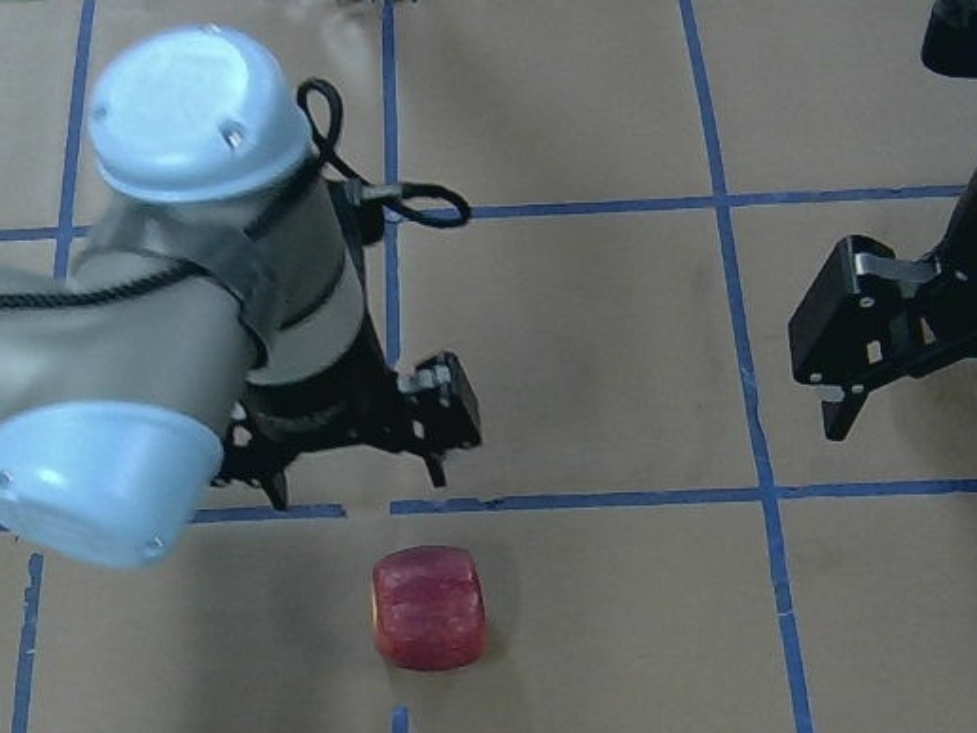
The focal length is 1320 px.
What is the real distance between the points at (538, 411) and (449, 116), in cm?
26.8
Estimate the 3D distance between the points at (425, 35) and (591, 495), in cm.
41.9
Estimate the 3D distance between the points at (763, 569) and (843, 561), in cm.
5.1
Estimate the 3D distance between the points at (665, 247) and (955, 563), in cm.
29.7
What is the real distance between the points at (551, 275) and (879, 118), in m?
0.284
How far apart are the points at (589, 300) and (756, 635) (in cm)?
26.9
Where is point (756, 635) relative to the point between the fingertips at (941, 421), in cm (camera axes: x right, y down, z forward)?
0.0, 11.3, 26.8
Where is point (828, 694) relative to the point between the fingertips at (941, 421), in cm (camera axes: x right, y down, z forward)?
3.9, 14.8, 25.2
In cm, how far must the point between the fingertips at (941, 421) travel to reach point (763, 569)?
29.8
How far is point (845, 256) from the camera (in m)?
0.486
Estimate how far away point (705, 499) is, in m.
0.873
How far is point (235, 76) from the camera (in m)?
0.466
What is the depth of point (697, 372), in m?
0.911
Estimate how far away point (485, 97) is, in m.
1.029
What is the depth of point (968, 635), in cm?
82.7
